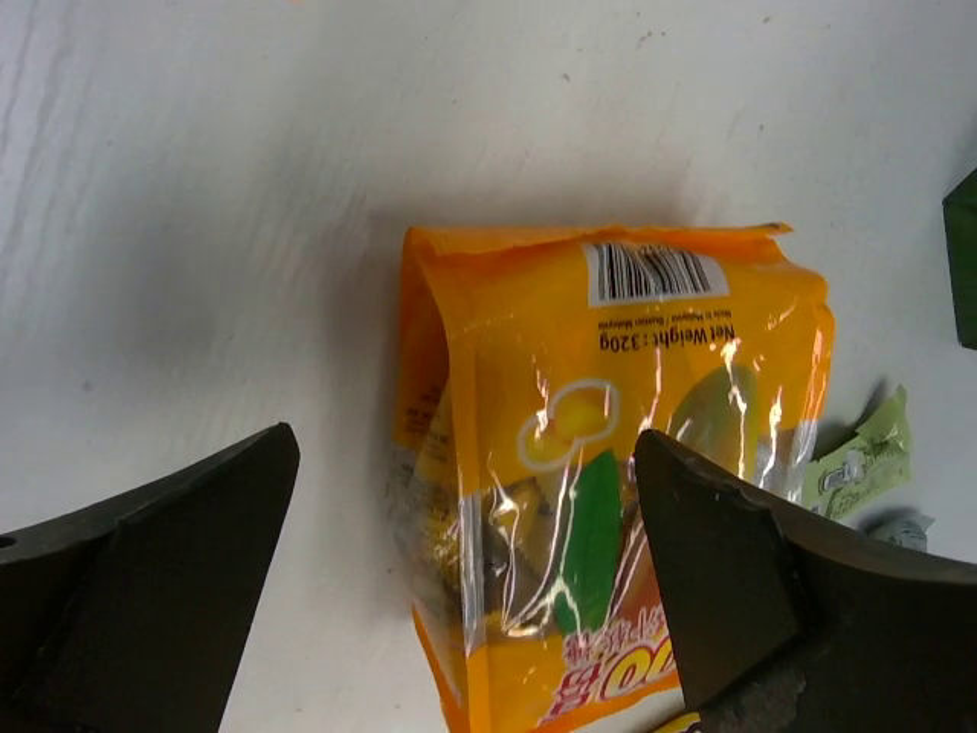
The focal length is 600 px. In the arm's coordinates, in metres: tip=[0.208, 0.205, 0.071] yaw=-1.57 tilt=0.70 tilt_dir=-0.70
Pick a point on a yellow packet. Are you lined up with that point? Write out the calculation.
Yellow packet: pixel (554, 342)
Spot straight below the gripper: (452, 431)
Gap right in the image ≈ 0.033 m
Gap up in the image ≈ 0.019 m
Image right, in the arm's axes = (cos(yaw), sin(yaw)) = (cos(-1.57), sin(-1.57)) = (0.001, -1.000)
Image up, in the arm's axes = (-sin(yaw), cos(yaw)) = (1.000, 0.001)
Move = gap right × image right + gap up × image up = 0.033 × (0.001, -1.000) + 0.019 × (1.000, 0.001) = (0.019, -0.033) m
Goal = tip + move = (0.208, 0.205) + (0.019, -0.033) = (0.227, 0.172) m
Length of the move = √(0.019² + (-0.033)²) = 0.038 m
Lined up (within 0.02 m)? 0.038 ≥ 0.02, so no
